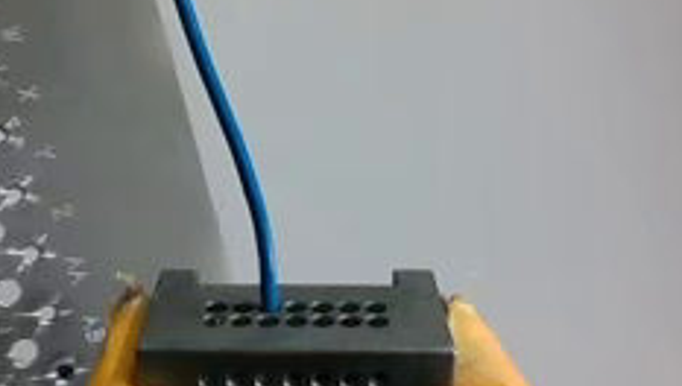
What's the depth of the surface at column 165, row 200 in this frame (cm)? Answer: approximately 29.4cm
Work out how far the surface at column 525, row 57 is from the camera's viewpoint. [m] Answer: approximately 0.374m
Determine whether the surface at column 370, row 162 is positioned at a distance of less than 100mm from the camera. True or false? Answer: false
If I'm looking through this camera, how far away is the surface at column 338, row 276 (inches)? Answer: approximately 13.2in
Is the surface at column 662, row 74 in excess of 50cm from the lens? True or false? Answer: false
